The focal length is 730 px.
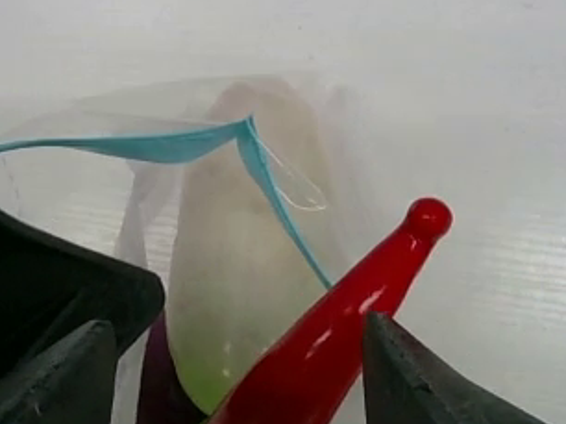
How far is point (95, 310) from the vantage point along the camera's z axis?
0.194m

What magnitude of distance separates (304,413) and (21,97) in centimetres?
25.5

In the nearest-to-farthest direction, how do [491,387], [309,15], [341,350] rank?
1. [341,350]
2. [491,387]
3. [309,15]

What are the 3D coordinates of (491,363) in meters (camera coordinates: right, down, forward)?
(0.086, 0.063, 0.301)

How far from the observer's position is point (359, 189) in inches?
12.60

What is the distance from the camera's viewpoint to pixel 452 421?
0.090 metres

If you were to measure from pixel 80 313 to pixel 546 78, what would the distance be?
8.73 inches

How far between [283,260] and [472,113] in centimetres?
10.2

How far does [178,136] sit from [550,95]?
0.163 metres

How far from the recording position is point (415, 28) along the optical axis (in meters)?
0.326

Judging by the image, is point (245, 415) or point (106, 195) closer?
point (245, 415)

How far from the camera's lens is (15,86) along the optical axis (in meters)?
0.356

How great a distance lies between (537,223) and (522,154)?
0.097 ft

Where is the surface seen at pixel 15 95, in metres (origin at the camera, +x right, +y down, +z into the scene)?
(-0.130, -0.057, 0.355)

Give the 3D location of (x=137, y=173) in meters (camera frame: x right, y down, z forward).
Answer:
(-0.067, -0.018, 0.338)

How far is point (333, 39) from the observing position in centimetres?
33.2

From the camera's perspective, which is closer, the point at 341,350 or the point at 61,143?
the point at 341,350

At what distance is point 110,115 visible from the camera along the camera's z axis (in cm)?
34.4

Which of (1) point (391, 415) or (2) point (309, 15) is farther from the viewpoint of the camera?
(2) point (309, 15)

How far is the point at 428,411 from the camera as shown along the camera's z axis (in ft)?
0.307

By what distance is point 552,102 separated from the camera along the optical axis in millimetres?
311

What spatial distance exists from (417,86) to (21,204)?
192 mm

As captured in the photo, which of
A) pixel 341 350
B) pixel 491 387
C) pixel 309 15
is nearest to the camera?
pixel 341 350
